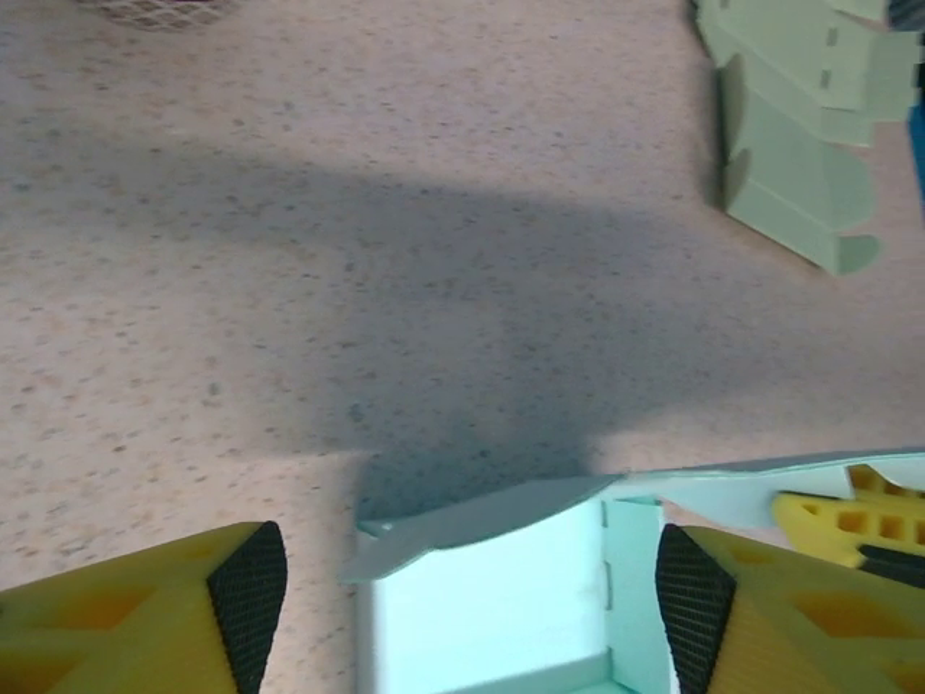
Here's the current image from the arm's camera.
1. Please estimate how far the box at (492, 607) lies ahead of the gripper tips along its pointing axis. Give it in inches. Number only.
5
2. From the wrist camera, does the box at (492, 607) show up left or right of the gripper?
right
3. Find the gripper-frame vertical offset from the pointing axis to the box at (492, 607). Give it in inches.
7 down
